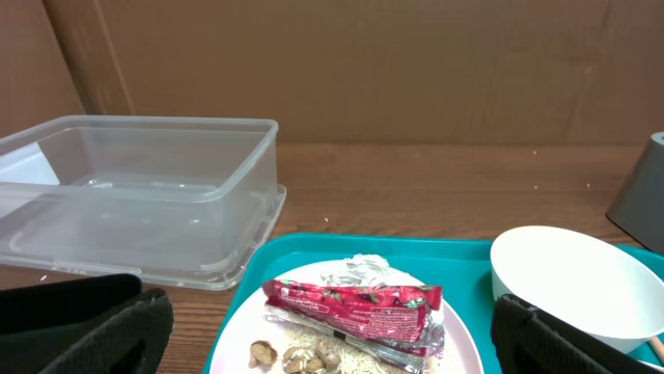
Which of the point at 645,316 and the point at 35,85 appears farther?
the point at 35,85

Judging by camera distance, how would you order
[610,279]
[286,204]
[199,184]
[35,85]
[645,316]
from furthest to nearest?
[35,85] > [199,184] > [286,204] > [610,279] > [645,316]

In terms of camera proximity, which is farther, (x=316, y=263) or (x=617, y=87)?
(x=617, y=87)

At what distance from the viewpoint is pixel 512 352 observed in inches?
3.37

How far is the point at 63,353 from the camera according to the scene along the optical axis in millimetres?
59

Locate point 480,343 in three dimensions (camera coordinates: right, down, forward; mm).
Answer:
(114, 121, 261)

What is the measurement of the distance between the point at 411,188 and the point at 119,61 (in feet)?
1.788

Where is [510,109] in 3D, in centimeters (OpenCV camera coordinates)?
(29.9, -13.2, 56.7)

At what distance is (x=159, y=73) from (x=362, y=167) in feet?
1.300

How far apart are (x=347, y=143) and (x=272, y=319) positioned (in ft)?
1.290

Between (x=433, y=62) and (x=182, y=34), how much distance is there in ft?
1.359

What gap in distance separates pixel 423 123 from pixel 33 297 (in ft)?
1.814

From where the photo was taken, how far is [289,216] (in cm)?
42.3

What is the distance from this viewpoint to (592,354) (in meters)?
0.062

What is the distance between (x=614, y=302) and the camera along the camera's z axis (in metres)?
0.277

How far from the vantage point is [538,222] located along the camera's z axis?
39.9cm

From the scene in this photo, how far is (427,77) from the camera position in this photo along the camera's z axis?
0.553 metres

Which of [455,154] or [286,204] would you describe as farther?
[455,154]

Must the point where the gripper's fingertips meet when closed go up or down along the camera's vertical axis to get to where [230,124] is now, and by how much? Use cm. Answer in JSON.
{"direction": "up", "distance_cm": 11.4}

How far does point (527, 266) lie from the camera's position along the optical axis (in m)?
0.302

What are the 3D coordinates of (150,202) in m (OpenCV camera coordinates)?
(-0.153, 0.012, 0.281)

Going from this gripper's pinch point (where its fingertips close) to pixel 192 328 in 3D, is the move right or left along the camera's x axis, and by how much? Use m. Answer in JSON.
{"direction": "left", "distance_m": 0.119}

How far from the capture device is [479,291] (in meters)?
0.306

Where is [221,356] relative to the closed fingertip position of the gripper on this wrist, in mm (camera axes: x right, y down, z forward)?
(-79, 86, 142)

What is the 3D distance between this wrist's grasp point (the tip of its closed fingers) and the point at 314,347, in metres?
0.171

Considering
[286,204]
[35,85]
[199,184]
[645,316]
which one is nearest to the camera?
[645,316]

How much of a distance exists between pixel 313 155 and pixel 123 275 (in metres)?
0.353
